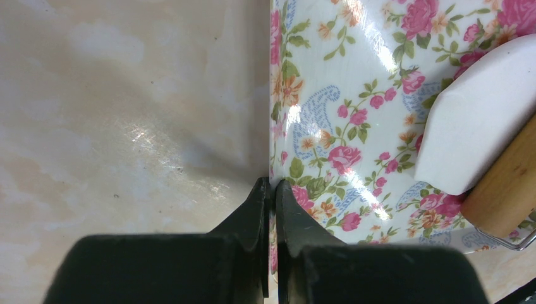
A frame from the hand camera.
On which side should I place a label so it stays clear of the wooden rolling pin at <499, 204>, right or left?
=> Left
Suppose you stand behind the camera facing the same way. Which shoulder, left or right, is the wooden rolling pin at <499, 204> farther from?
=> Left
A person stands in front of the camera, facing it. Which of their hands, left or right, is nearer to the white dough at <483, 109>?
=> Left
